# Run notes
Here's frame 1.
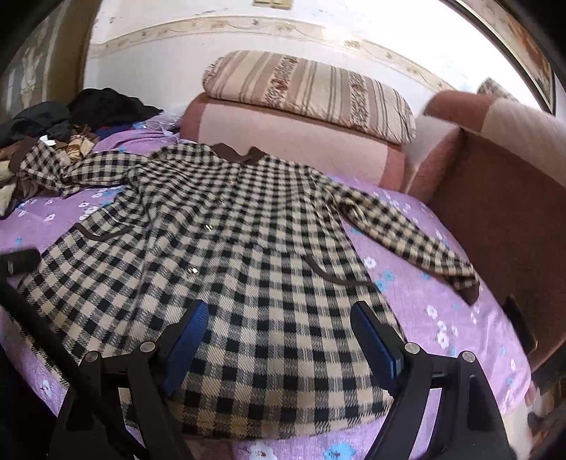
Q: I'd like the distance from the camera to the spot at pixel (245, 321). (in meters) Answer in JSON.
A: {"answer_m": 0.193}
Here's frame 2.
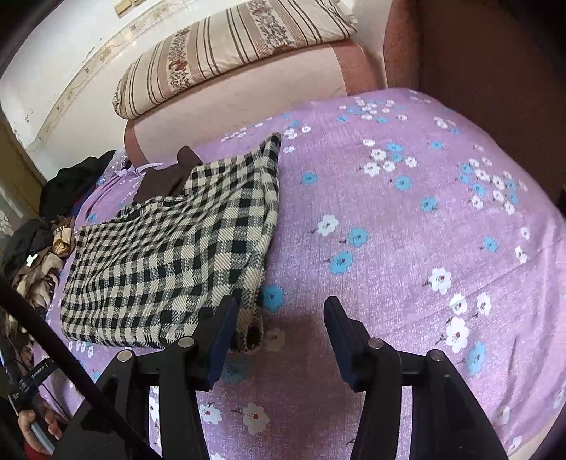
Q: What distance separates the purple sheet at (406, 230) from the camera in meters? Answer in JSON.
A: {"answer_m": 0.183}
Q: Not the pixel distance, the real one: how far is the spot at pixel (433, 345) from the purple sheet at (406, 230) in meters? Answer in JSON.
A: {"answer_m": 0.110}
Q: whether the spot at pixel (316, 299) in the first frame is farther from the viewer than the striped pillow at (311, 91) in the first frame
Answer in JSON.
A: {"answer": false}
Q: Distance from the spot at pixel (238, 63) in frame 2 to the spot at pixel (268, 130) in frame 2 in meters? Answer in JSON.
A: {"answer_m": 0.221}
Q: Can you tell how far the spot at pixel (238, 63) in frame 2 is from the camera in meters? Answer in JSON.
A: {"answer_m": 0.392}
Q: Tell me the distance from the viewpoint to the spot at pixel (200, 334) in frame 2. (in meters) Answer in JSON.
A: {"answer_m": 0.083}
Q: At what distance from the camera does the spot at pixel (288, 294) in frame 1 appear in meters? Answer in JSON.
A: {"answer_m": 0.231}
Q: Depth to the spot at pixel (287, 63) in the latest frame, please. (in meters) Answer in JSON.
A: {"answer_m": 0.403}
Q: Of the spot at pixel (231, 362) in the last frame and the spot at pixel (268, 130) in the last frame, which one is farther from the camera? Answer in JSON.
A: {"answer": "spot at pixel (268, 130) in the last frame"}
